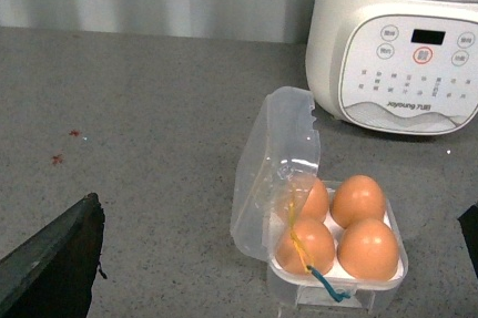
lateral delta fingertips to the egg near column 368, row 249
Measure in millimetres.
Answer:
right: 77 millimetres
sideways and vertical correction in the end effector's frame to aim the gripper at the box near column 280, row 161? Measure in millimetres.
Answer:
right: 12 millimetres, then down: 77 millimetres
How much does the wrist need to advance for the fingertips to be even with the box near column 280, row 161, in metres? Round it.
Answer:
0.13 metres
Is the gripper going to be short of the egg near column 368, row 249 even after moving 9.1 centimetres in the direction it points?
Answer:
yes
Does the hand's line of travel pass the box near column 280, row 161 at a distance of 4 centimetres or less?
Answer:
no
